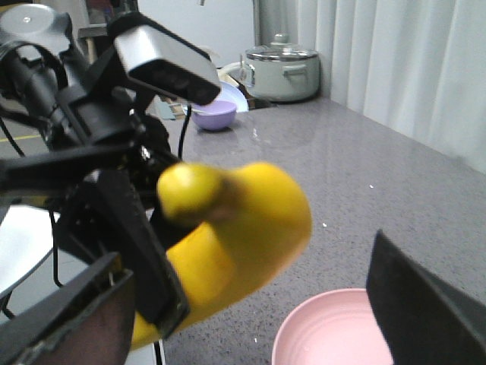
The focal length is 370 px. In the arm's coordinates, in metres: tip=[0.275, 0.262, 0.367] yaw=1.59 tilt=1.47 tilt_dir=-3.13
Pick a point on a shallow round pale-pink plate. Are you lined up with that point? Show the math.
Shallow round pale-pink plate: at (331, 330)
Where the gripper would land if lowered straight down: (250, 276)
Gap right in the image ≈ 0.088 m
Gap up in the image ≈ 0.200 m, after correcting for the viewing angle (in raw pixels, the point is below the landing spot)
Image right, in the arm's axes = (cos(yaw), sin(yaw)) = (cos(1.59), sin(1.59)) = (-0.019, 1.000)
Image up, in the arm's axes = (-sin(yaw), cos(yaw)) = (-1.000, -0.019)
Move = gap right · image right + gap up · image up = 0.088 · (-0.019, 1.000) + 0.200 · (-1.000, -0.019) = (-0.202, 0.084) m
New position = tip + move = (0.275, 0.262) + (-0.202, 0.084) = (0.073, 0.346) m
Distance to move = √((-0.202)² + 0.084²) = 0.219 m
Lined up (within 0.02 m)? 0.219 ≥ 0.02, so no
